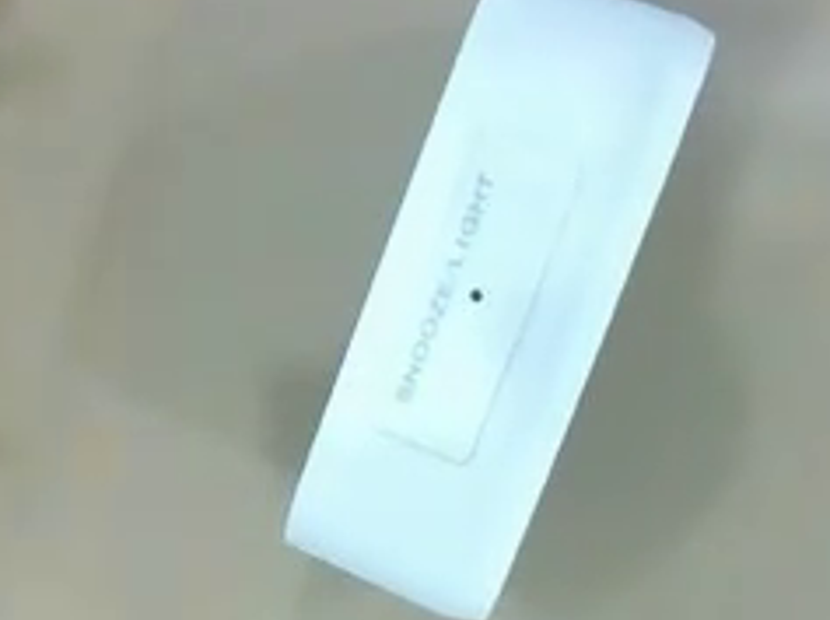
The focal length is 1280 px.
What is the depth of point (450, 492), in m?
0.26
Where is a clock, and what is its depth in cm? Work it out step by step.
Location: (502, 292)
Opposite edges: (386, 247), (605, 332)
Span in the image = √((605 − 386)² + (332 − 247)²) = 235 px
True span ≈ 4.6 cm
Depth = focal length × true span / span in the image = 1280 × 4.6 / 235 = 25.1 cm
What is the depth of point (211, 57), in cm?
32.4
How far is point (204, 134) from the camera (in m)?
0.33
